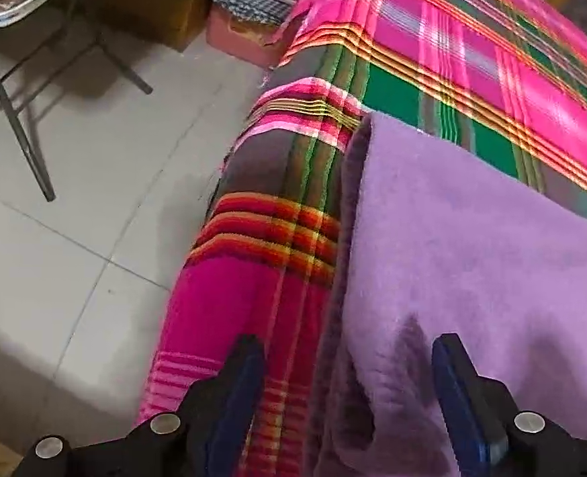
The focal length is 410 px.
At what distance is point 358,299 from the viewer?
0.453ft

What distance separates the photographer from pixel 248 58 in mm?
1102

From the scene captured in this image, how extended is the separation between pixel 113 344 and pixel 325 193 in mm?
679

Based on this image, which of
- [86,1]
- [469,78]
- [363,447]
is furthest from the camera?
[86,1]

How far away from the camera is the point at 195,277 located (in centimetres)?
14.5

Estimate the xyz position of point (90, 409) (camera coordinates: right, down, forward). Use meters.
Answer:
(-0.371, 0.299, 0.645)

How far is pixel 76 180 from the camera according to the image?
0.822 m

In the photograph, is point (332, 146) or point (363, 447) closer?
point (363, 447)

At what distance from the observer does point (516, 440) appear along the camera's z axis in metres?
0.066

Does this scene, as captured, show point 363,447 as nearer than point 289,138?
Yes

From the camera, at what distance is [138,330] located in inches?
29.05

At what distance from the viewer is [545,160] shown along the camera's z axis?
249 millimetres

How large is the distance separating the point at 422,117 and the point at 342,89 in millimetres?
49

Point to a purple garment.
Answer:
(522,285)

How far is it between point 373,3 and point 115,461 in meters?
0.289

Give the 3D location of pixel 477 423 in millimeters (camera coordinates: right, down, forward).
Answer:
(36, 38, 73)

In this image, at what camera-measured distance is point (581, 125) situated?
0.993ft

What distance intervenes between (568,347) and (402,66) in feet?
0.602
